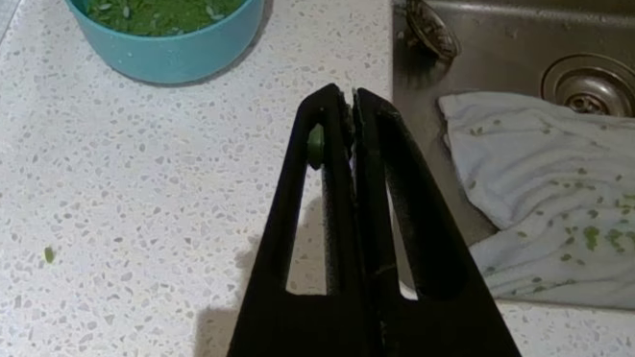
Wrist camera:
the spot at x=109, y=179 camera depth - 11.7 in
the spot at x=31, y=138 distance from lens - 12.0 in
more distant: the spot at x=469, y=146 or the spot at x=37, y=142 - The spot at x=469, y=146
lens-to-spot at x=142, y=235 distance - 11.3 in
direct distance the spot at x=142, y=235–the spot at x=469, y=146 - 12.6 in
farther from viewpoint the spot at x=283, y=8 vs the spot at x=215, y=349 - The spot at x=283, y=8
